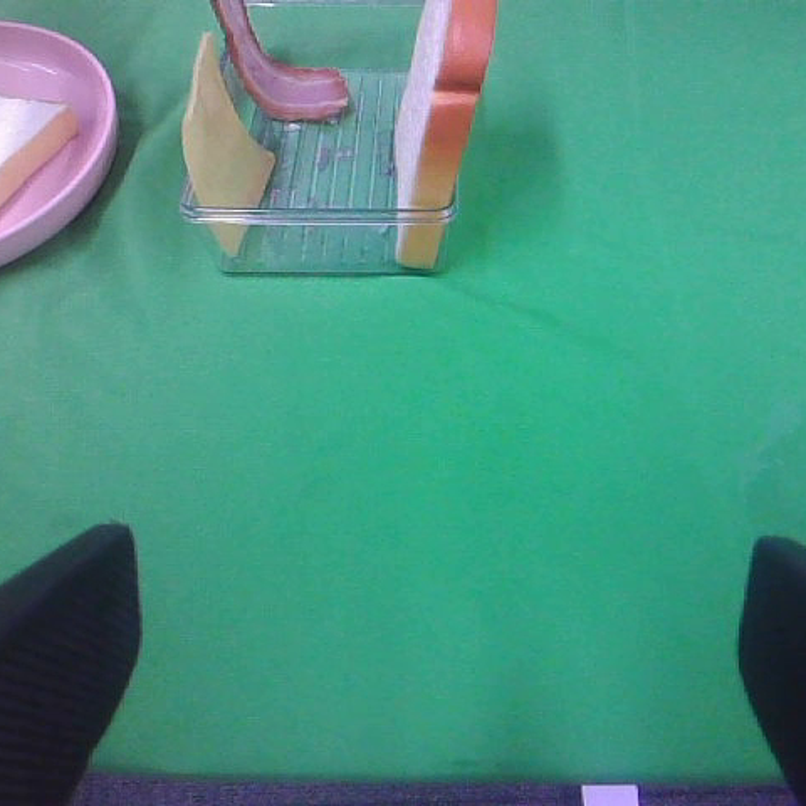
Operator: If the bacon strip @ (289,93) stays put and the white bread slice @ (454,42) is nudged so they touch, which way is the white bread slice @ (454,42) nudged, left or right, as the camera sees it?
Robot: Left.
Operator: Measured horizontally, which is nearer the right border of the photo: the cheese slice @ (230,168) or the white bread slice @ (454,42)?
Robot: The white bread slice.
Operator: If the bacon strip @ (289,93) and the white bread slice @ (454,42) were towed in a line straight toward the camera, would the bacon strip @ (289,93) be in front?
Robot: No.
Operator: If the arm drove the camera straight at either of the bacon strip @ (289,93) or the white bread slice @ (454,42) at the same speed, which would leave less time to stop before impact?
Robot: The white bread slice.
